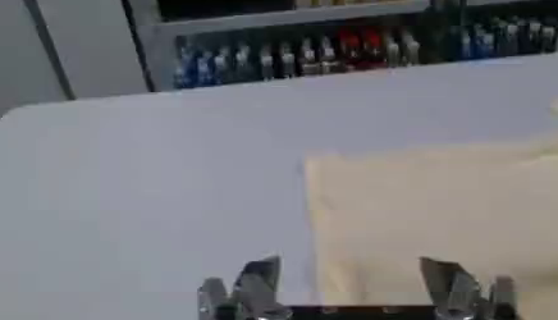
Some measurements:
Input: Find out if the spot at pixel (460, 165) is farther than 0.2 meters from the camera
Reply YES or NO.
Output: YES.
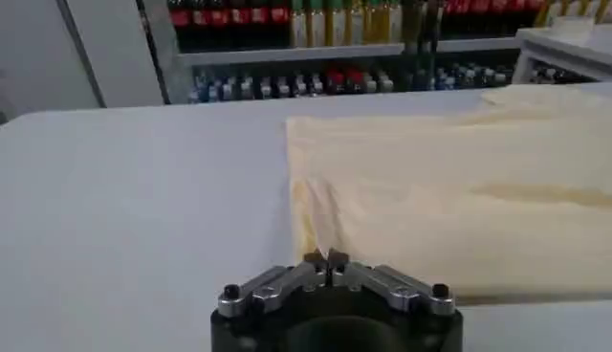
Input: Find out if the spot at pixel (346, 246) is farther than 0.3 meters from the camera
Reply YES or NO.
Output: NO.
